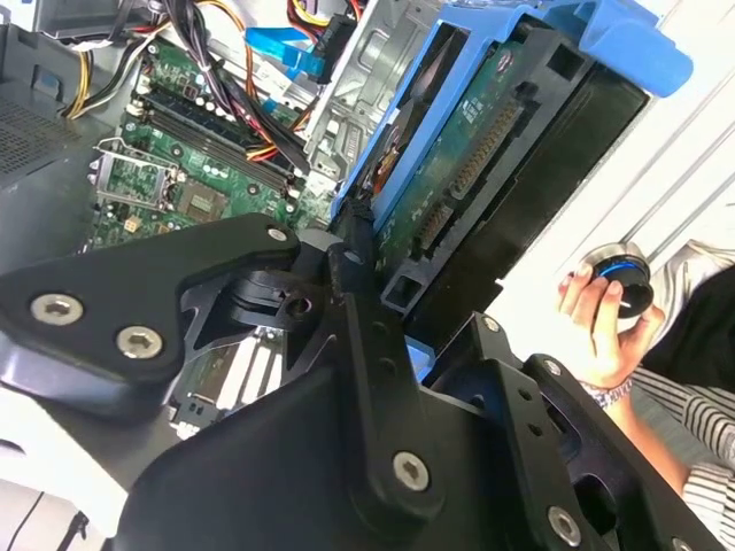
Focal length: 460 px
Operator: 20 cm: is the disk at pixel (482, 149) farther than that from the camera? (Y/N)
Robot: N.
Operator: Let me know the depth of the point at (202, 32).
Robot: 30.9 cm.
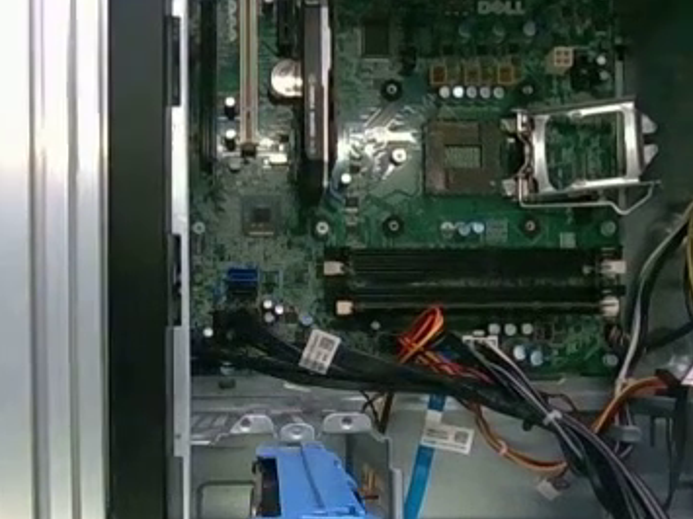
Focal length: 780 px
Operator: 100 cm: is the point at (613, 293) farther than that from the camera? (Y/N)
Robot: N.
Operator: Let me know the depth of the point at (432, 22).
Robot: 44.6 cm.
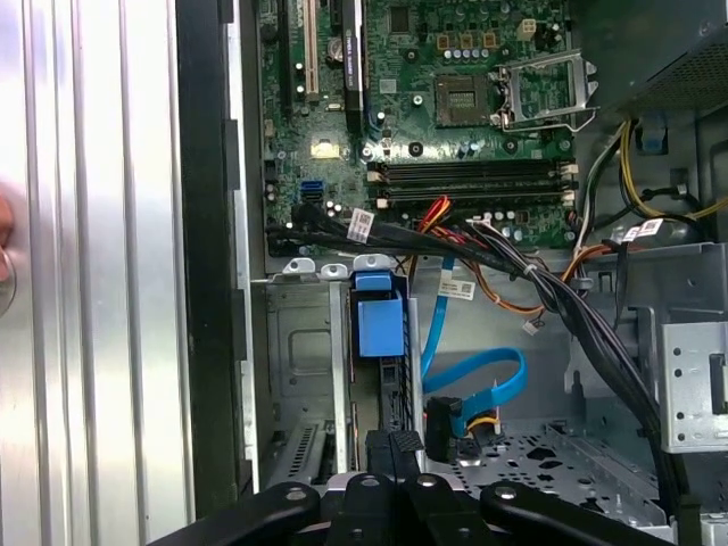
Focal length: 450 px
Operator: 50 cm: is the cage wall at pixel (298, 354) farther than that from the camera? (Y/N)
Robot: N.
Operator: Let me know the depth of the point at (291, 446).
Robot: 31.7 cm.
